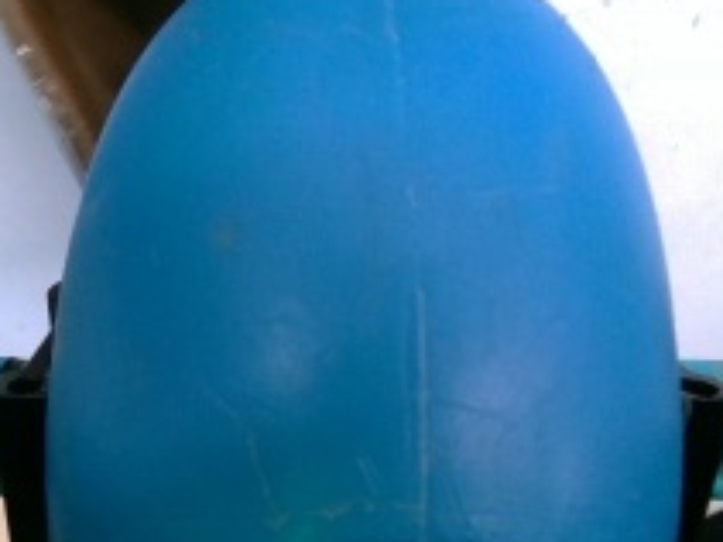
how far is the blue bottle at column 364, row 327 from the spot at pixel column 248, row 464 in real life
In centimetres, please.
1.5 centimetres.
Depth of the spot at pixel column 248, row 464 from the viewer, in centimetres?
6.2 centimetres.
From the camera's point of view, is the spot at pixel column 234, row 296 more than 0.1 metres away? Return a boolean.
False
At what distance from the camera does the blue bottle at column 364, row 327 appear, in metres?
0.065 metres.
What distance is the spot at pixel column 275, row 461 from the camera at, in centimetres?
6.2 centimetres.
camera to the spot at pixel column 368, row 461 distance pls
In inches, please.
2.5 inches.
